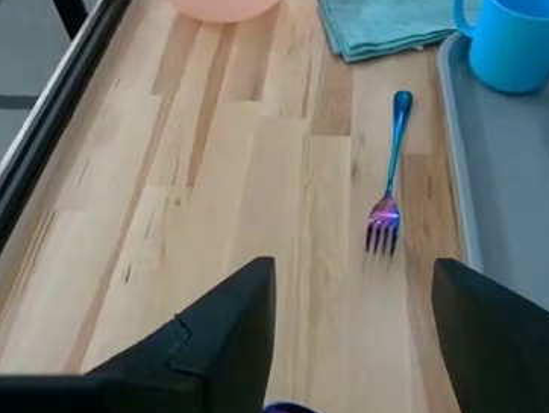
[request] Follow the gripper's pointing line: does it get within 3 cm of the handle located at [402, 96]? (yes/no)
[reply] No.
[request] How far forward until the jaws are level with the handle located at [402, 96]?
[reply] 39.5 cm.
